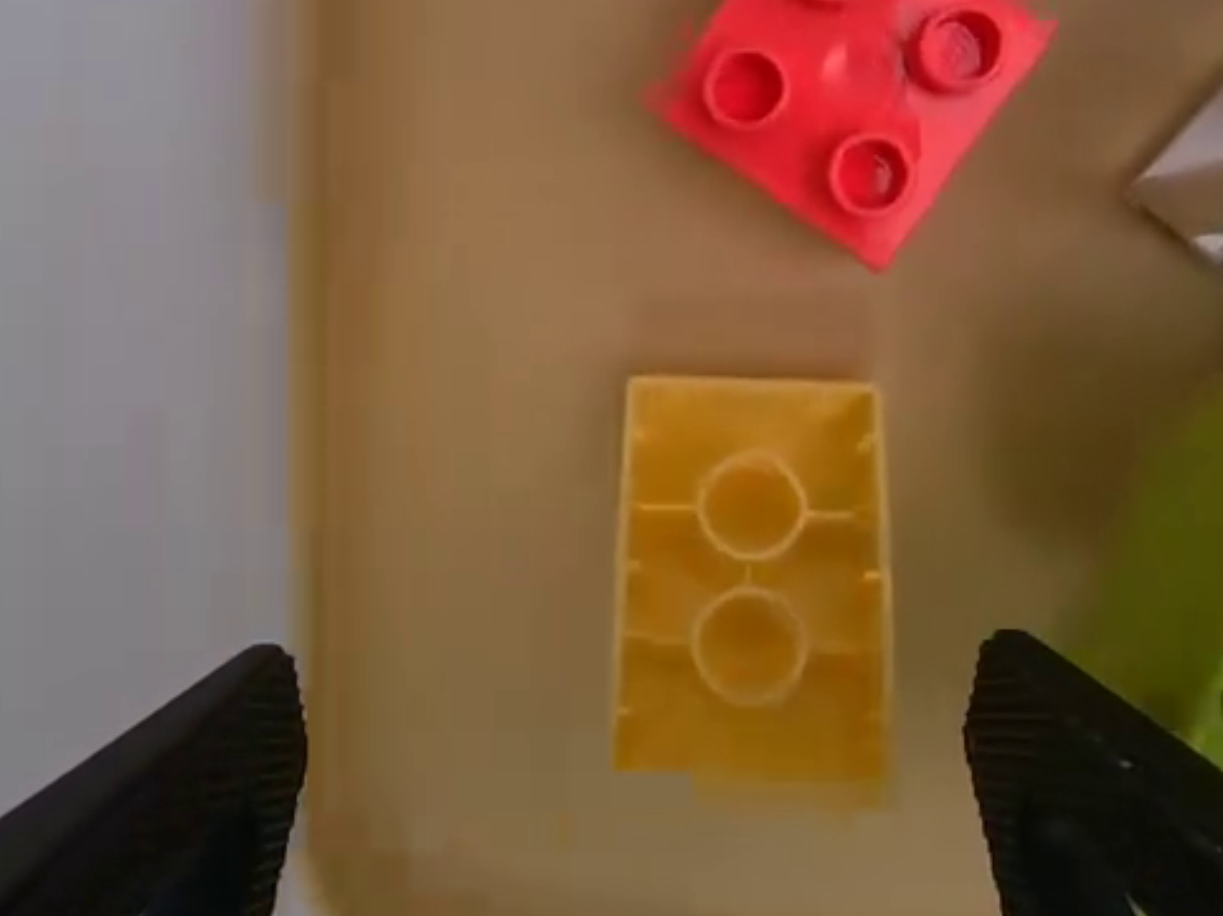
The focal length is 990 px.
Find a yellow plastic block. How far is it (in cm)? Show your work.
Position in the image: (752, 582)
Opposite edges: (748, 785), (760, 379)
Size in the image = sqrt((760 - 748)^2 + (785 - 379)^2) = 406 px
True size: about 4.9 cm
Depth = focal length * true size / size in the image = 990 * 4.9 / 406 = 11.9 cm
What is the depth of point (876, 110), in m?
0.112
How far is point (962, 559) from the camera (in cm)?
13.9
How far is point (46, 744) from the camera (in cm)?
16.1
